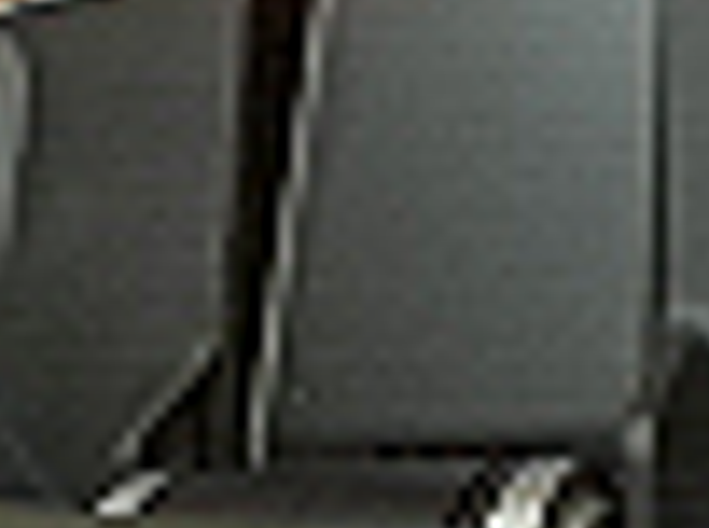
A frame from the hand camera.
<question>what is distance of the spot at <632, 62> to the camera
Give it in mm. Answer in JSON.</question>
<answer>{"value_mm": 505}</answer>
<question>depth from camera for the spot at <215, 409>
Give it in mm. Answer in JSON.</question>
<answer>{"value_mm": 523}</answer>
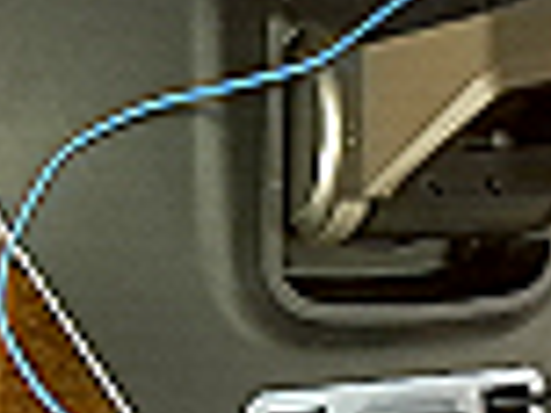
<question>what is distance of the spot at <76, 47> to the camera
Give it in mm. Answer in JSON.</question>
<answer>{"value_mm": 396}</answer>
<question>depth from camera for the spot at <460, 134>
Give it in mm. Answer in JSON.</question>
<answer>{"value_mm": 291}</answer>
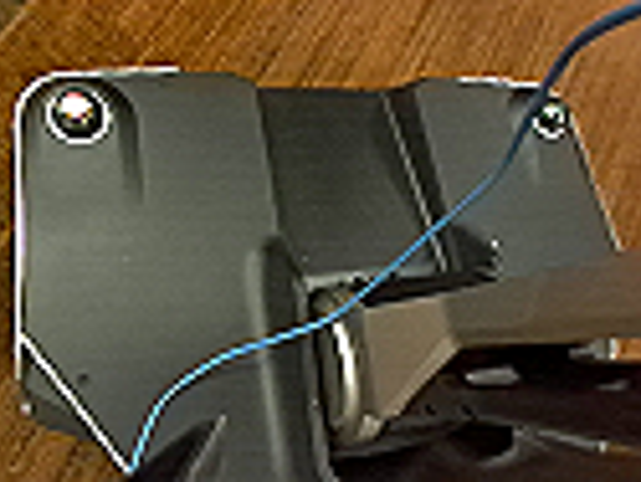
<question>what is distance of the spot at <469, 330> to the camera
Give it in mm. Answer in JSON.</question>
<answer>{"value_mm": 289}</answer>
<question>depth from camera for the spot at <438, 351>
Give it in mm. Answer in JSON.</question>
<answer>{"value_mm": 300}</answer>
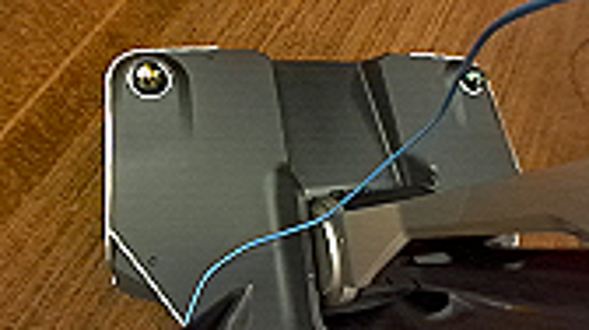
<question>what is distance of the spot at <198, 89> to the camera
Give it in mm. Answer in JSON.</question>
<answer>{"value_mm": 443}</answer>
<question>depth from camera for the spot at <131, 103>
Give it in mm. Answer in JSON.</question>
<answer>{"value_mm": 409}</answer>
